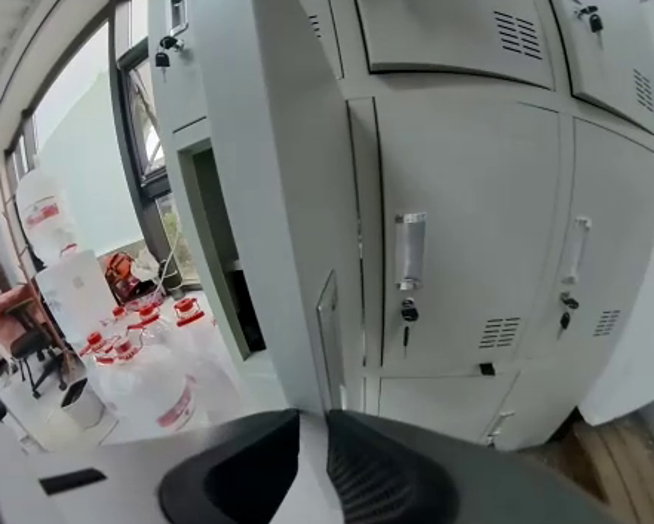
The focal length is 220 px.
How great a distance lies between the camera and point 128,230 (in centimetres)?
132.6

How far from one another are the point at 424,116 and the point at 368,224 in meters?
0.152

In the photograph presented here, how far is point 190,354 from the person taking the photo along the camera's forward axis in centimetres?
69.6

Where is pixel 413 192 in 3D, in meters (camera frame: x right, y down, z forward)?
(0.107, -0.089, 0.275)

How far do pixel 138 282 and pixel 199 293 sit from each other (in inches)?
15.18

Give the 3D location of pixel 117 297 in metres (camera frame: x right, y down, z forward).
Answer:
(-1.221, 0.160, 0.997)

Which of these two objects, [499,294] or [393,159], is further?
[499,294]

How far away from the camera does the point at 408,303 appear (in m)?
0.319

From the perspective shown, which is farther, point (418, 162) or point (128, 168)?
point (128, 168)

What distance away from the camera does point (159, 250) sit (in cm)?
121.1

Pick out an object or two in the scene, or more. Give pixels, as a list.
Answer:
- door [269, 181]

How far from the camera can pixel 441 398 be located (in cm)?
37.7

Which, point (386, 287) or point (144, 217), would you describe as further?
point (144, 217)

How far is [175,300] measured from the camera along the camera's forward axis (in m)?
1.208

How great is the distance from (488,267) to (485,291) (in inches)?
1.51

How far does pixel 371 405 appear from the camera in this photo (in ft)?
1.299

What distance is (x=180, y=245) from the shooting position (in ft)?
4.268

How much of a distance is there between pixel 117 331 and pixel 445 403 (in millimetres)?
1274
